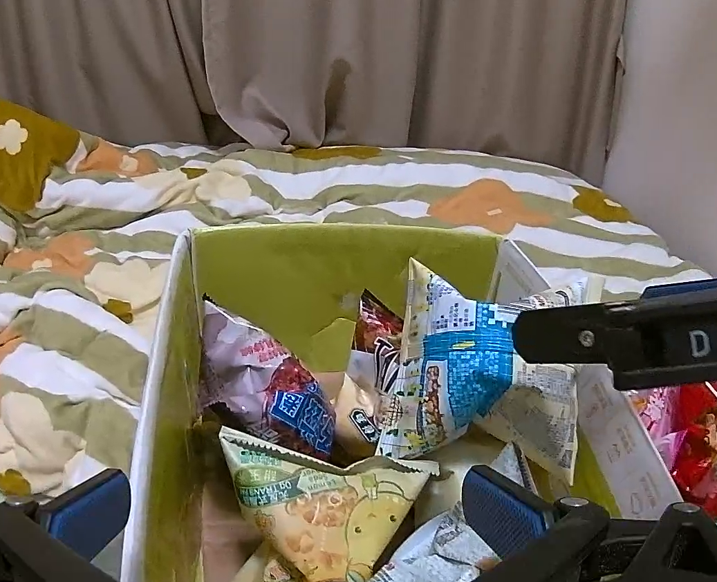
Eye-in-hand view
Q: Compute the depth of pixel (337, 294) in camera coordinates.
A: It's roughly 0.389 m from the lens.
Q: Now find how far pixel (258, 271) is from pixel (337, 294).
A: Looks like 0.063 m.
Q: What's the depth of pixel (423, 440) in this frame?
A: About 0.251 m from the camera.
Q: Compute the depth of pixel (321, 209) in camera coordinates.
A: Pixel (321, 209) sits about 1.066 m away.
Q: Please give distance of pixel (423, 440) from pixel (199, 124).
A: My estimate is 1.294 m.
